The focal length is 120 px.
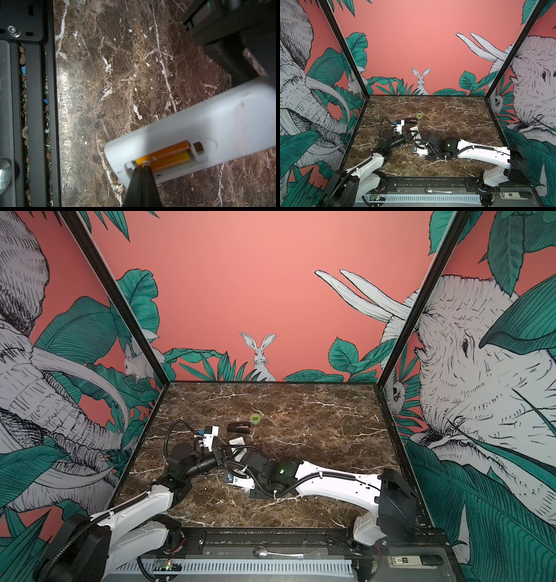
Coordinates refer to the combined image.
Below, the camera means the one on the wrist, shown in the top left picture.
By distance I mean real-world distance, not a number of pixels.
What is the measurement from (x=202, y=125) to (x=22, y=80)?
262mm

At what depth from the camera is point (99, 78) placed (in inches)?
8.52

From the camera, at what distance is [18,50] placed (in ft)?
0.633

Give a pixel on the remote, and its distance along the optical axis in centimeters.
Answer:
(200, 125), 7.6 centimeters

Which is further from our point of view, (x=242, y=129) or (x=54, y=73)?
(x=54, y=73)

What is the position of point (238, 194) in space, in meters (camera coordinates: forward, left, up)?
(0.279, -0.256, -0.215)

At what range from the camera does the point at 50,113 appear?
0.196m

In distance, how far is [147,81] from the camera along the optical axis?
23.7 centimetres

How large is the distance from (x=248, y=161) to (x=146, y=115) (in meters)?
0.303

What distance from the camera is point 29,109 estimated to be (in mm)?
190

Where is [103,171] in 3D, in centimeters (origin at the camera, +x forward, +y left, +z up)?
(20.9, 6.2, -11.7)

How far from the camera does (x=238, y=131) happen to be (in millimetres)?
75

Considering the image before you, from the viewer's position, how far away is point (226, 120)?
0.073 m

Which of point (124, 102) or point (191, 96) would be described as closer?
point (124, 102)

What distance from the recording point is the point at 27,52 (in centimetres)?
19.4

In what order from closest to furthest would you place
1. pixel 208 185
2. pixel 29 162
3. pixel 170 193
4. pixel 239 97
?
1. pixel 239 97
2. pixel 29 162
3. pixel 170 193
4. pixel 208 185

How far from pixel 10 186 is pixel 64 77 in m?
0.173

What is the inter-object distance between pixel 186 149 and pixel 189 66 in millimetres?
227
